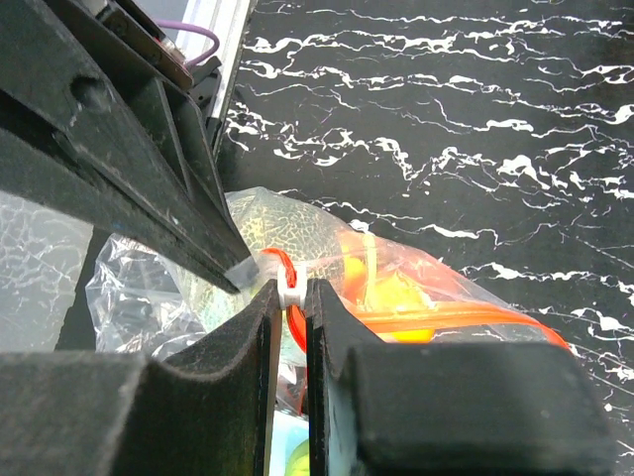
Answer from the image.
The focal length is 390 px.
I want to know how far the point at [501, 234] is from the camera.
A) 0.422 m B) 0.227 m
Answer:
A) 0.422 m
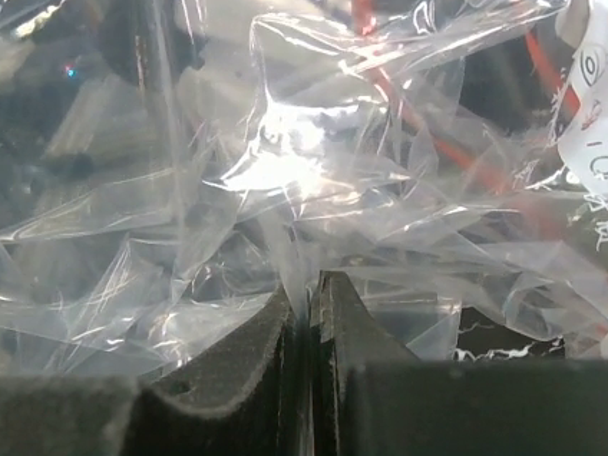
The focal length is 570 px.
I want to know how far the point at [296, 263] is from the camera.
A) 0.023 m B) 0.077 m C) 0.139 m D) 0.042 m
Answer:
C) 0.139 m
